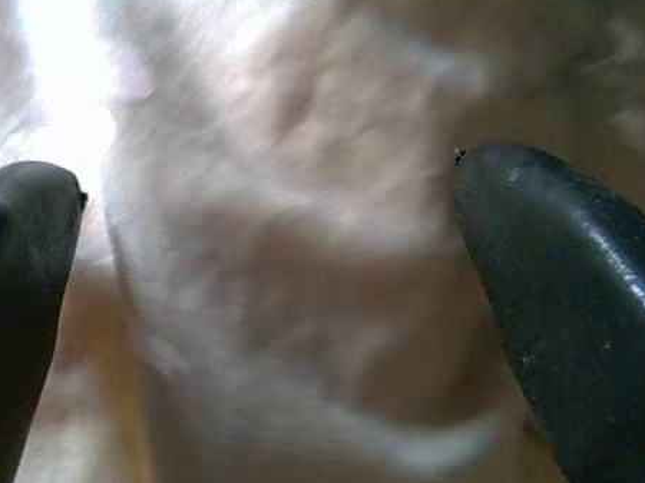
(1) The surface at column 599, row 386 and the surface at column 470, row 145: which is further from the camera?
Solution: the surface at column 470, row 145
(2) Estimate how far from the lens the surface at column 337, row 369 is.
Solution: around 11.5 cm
(3) The surface at column 584, row 242 and the surface at column 356, row 218: which one is nearer to the camera?
Solution: the surface at column 584, row 242
(4) I'm trying to tell which is farther from the camera, the surface at column 323, row 433 or the surface at column 617, row 244.
Solution: the surface at column 323, row 433
(5) Now find how far the surface at column 617, row 244 is from the surface at column 584, row 242.
Solution: around 0.3 cm
(6) Let me check the distance from the surface at column 599, row 386 to the surface at column 323, row 433.
Solution: around 6.0 cm
